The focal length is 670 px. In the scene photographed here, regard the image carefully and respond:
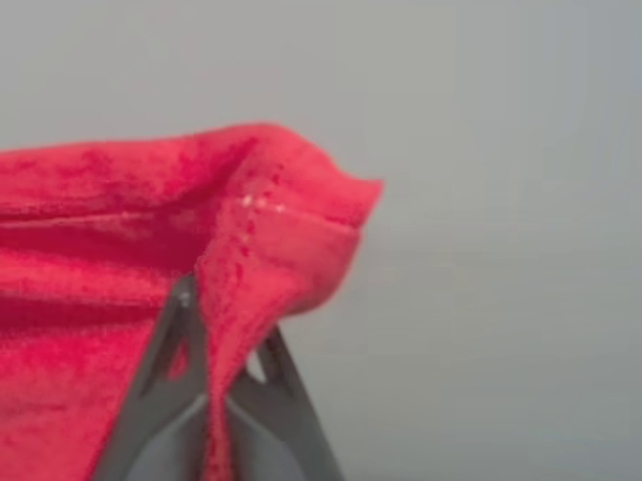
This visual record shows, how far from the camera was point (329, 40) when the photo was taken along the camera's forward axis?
0.36m

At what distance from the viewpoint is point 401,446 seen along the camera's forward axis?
1.962 feet

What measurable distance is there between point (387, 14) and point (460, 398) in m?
0.32

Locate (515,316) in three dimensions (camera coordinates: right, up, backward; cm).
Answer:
(13.1, -5.2, -49.6)

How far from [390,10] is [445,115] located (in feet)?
0.23

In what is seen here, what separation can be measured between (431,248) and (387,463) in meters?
0.25

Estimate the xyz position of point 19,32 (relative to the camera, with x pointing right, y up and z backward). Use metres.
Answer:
(-0.173, 0.122, -0.362)

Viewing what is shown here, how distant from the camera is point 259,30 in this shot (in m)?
0.36

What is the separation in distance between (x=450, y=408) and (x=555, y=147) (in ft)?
0.80

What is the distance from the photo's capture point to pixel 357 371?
540mm

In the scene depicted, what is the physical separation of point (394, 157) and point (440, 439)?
0.28 metres

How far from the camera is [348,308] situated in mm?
496

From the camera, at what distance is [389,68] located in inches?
14.81

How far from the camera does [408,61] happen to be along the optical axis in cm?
37.4

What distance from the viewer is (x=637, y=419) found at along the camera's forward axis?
0.56 meters

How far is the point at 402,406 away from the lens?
0.56 metres

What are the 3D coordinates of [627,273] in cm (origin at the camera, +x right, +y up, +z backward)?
(19.1, -2.0, -46.7)

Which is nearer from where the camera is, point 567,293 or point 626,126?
point 626,126

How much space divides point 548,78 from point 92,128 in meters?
0.26
